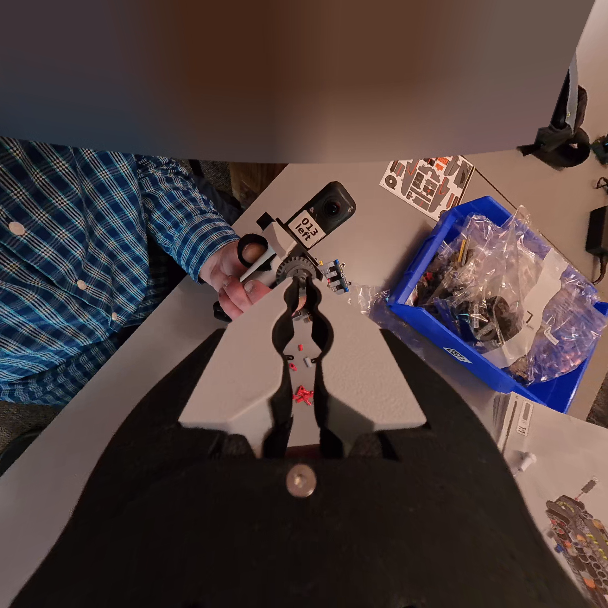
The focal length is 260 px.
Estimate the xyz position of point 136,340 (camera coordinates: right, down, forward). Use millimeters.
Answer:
(-236, 52, 359)

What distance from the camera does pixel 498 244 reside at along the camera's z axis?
1.168 ft

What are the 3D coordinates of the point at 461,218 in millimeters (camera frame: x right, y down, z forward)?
(266, -144, 430)

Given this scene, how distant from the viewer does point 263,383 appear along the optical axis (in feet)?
0.240

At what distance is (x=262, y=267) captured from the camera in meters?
0.221

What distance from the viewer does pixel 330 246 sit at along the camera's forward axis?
431 millimetres

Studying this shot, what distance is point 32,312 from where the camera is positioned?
25.7 cm

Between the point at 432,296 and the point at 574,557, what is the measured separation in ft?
0.947

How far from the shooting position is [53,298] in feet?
0.873

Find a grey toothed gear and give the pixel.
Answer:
[289,269]

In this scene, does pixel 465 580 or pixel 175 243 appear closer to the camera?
pixel 465 580

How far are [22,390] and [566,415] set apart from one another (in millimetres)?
735

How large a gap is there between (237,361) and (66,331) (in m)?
0.344

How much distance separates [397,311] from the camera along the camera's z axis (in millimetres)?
422

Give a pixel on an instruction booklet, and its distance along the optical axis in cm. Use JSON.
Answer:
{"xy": [559, 493], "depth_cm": 23.8}

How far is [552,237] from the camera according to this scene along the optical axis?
1.749 ft

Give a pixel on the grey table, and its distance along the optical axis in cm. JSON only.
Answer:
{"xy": [101, 405], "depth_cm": 34.3}

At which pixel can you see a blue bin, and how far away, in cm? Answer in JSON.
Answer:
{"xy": [427, 315], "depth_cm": 34.3}

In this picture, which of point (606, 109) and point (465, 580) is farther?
point (606, 109)

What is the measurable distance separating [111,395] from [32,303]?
15.8 cm

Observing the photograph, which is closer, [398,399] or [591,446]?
[398,399]

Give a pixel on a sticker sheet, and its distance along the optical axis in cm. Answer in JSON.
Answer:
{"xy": [427, 187], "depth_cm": 48.1}
